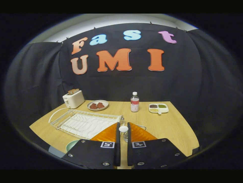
distance from the surface at column 74, row 150 to the white toaster located at column 73, row 99? Roughly is fine. Don't use digits.
=> sixty-seven centimetres
What's the z-distance of the white toaster located at column 73, row 99 from the camera? Roughly is fine. Don't use digits.
=> sixty-one centimetres
Could you estimate how far the divided white tray located at column 158, row 108 is from the camera? Roughly is fine. Don't use digits.
=> fifty-eight centimetres
Depth reading at the wooden table located at column 159, row 127? Roughly is fine. Don't use digits.
=> thirty-eight centimetres
